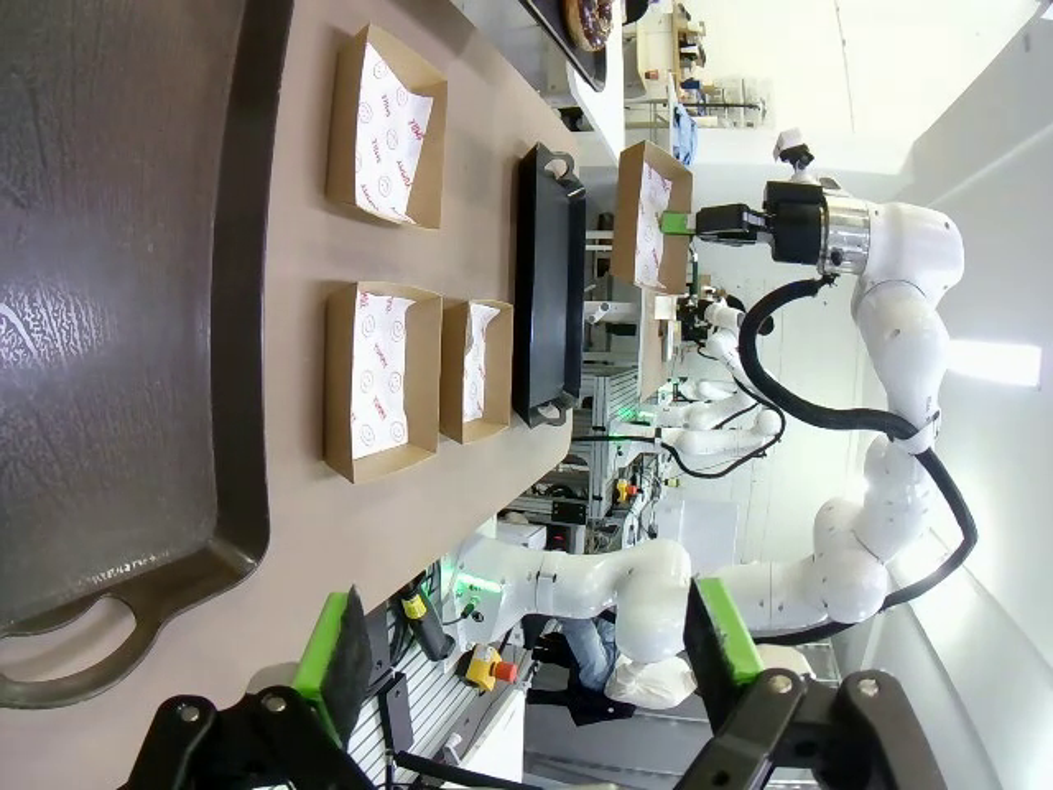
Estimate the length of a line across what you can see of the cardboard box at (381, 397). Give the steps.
Actual size ~ 15.5 cm
Endpoints: (380, 477), (384, 284)
Size in the image = sqrt((384 - 380)**2 + (477 - 284)**2) = 193 px
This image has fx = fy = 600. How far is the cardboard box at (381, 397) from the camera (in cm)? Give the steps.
Depth = focal length * actual size / size in the image = 600 * 15.5 / 193 = 48.2 cm
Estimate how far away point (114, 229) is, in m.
0.232
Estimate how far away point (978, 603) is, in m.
2.175
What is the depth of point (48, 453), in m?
0.207
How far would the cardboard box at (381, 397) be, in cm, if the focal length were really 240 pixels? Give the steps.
Depth = focal length * actual size / size in the image = 240 * 15.5 / 193 = 19.3 cm
